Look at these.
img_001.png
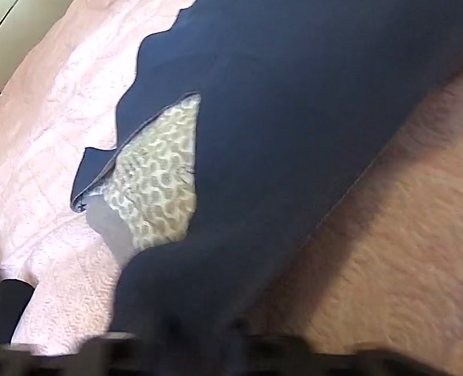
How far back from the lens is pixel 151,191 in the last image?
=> approximately 23.3 cm
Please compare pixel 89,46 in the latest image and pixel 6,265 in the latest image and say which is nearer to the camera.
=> pixel 6,265 in the latest image
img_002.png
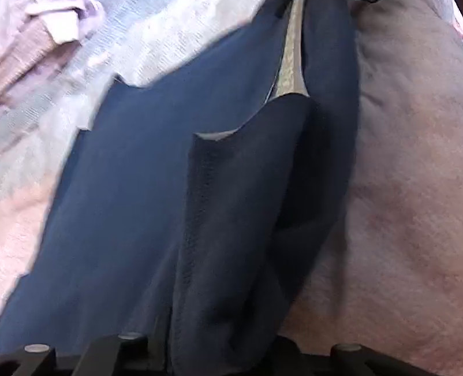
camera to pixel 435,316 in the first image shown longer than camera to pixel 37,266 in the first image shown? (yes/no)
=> no
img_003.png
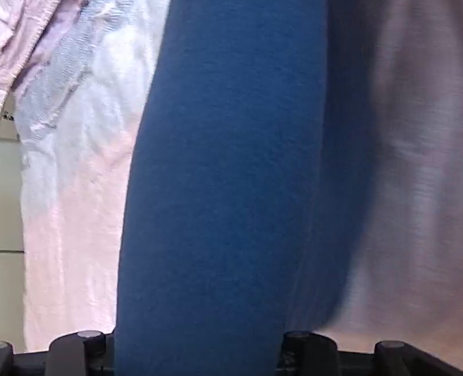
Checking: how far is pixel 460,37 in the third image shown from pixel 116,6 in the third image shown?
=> approximately 65.0 cm
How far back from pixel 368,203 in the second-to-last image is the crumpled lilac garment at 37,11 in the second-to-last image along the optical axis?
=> approximately 65.3 cm
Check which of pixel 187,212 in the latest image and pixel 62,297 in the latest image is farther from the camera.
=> pixel 62,297 in the latest image
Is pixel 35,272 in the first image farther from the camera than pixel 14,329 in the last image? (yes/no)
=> no
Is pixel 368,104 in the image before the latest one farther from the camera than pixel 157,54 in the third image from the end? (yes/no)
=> no
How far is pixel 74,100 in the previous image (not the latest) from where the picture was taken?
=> approximately 72.8 cm
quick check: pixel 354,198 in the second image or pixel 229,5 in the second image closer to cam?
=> pixel 354,198 in the second image
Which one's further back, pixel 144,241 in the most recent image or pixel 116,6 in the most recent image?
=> pixel 116,6 in the most recent image
